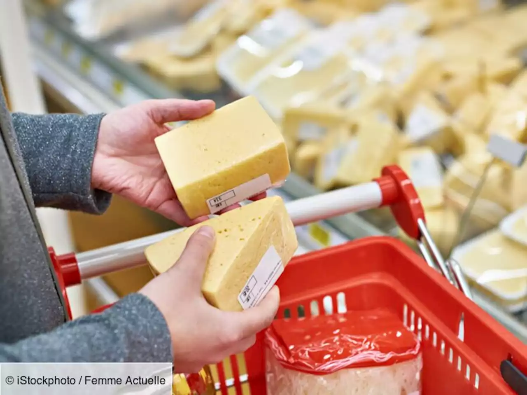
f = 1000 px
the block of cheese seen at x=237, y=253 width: 7.8 centimeters.
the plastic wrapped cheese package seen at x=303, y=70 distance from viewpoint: 154.6 centimeters.
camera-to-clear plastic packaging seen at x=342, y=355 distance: 86.5 centimeters.
